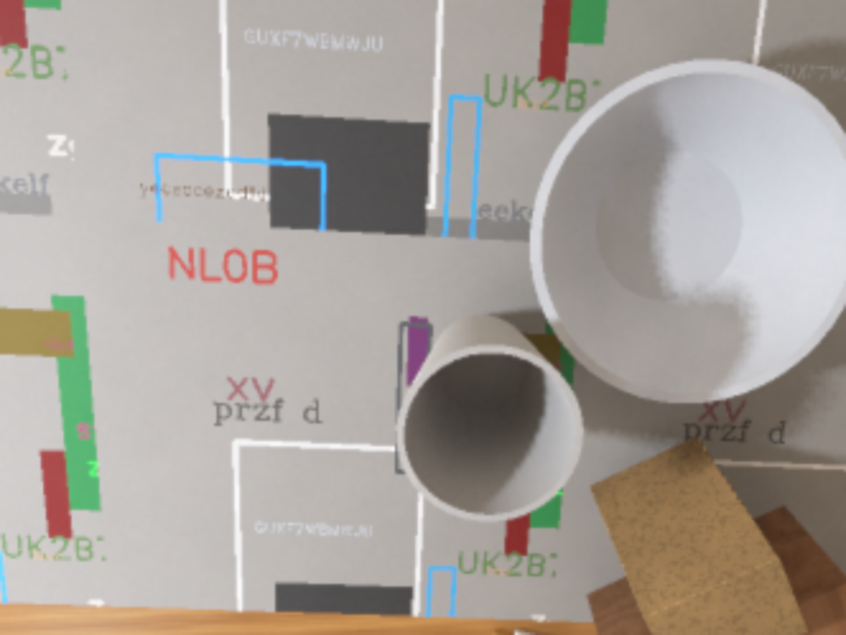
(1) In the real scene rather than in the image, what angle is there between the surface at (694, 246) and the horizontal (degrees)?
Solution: about 0 deg
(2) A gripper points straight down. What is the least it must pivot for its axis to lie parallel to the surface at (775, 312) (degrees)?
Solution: about 31 deg
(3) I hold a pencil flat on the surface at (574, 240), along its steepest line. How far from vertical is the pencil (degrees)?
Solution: about 36 deg
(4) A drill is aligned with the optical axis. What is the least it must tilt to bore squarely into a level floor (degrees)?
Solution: about 12 deg
